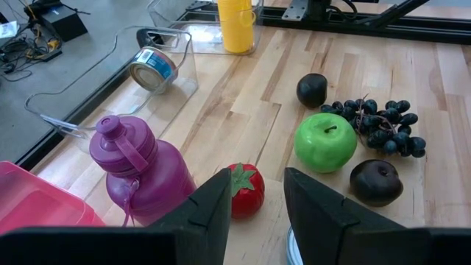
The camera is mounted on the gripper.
If both were the same real size, which would look smaller in the photo: the purple bottle seen at x=151, y=185 or the green apple?
Answer: the green apple
If the robot visits the red tomato seen at x=247, y=180 first and then the green apple, which way does it travel between them, right or left?
Answer: right
Mirror the photo across its vertical centre line. From the green apple, which way is the purple bottle seen at x=151, y=185 now, left or right?
Answer: right
To crop the purple bottle seen at x=151, y=185 out of this picture while leaving the red tomato seen at x=247, y=180 in, which edge, left or right, should the crop come from?
Answer: left
If the gripper ignored the item closer to the image's top edge, which of the green apple or the purple bottle seen at x=151, y=185 would it pick?
Answer: the purple bottle
Scanning this photo from top to bottom, which of the green apple or the red tomato seen at x=247, y=180 do you reach last?
Answer: the red tomato
